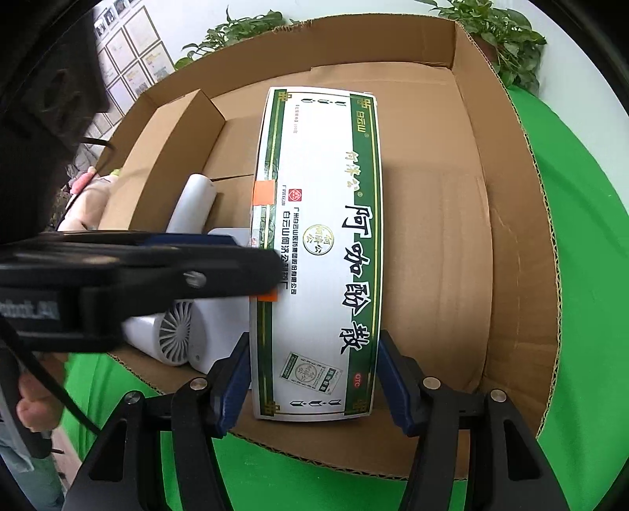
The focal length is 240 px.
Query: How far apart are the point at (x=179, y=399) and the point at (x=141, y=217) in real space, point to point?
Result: About 6.5 in
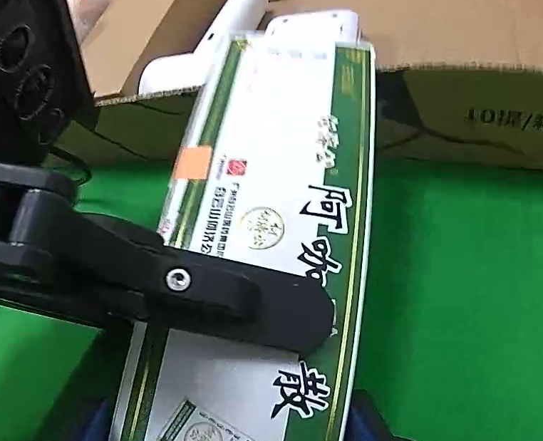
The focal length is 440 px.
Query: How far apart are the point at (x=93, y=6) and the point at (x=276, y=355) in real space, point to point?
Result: About 14.5 in
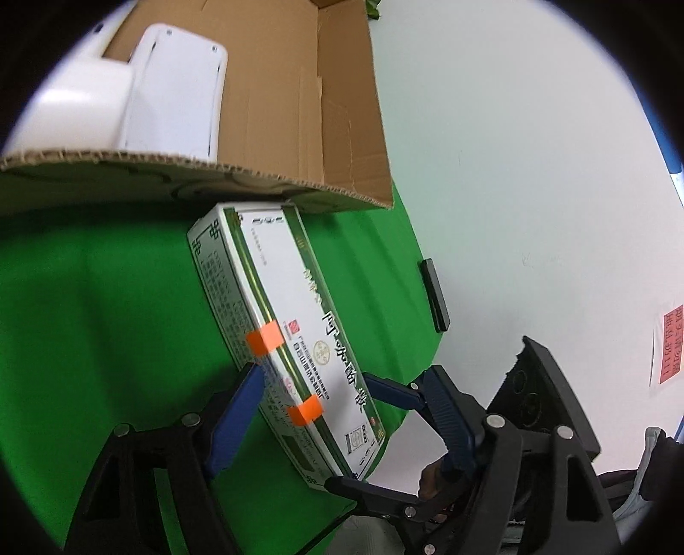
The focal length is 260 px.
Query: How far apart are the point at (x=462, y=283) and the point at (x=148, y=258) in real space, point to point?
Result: About 24.5 in
